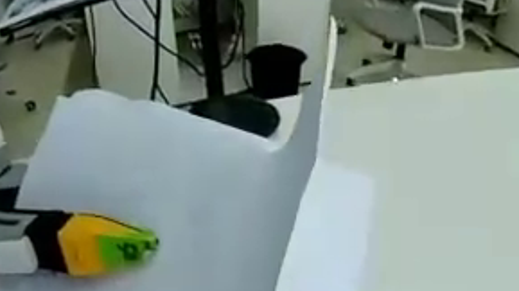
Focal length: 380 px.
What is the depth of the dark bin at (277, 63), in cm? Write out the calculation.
Real size ≈ 24.8 cm
Opposite edges: (250, 72), (300, 72)
Size in the image = 300 − 250 = 50 px
Distance = focal length × real size ÷ size in the image = 380 × 24.8 ÷ 50 = 188.5 cm
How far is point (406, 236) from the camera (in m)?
0.27
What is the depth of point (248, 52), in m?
1.73
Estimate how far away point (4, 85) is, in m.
2.27
